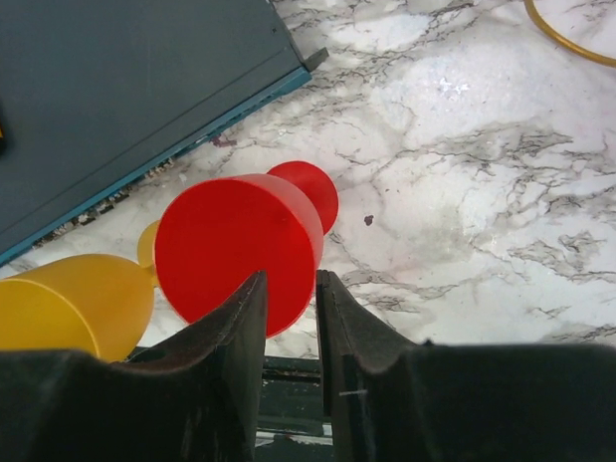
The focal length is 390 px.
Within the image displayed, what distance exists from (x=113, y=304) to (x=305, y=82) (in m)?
0.214

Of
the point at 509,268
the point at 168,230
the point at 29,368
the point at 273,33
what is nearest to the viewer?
the point at 29,368

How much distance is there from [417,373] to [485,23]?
0.337m

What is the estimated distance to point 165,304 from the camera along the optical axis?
39.2 cm

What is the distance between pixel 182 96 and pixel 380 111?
0.157 metres

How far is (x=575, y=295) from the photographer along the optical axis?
333 mm

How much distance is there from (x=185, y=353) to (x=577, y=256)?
0.354 meters

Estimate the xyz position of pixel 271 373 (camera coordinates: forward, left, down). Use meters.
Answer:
(0.393, 0.037, 0.144)

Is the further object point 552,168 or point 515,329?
point 515,329

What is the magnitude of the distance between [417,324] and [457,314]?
36 millimetres

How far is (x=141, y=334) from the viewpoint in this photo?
0.860 feet

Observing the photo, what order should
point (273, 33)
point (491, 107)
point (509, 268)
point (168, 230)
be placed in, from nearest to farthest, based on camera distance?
1. point (168, 230)
2. point (273, 33)
3. point (491, 107)
4. point (509, 268)

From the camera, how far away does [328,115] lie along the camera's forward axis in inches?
12.84

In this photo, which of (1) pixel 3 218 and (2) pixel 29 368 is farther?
(1) pixel 3 218

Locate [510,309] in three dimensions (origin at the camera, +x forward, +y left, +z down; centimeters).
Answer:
(34.4, -17.9, 6.9)

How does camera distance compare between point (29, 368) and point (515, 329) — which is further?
point (515, 329)

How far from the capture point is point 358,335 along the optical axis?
8.5 centimetres

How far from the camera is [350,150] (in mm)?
331

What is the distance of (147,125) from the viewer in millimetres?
305

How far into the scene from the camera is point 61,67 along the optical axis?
303 millimetres

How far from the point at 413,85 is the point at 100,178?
0.267m

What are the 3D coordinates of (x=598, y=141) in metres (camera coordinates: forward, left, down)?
(0.302, -0.228, -0.070)

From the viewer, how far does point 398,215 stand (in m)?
0.338
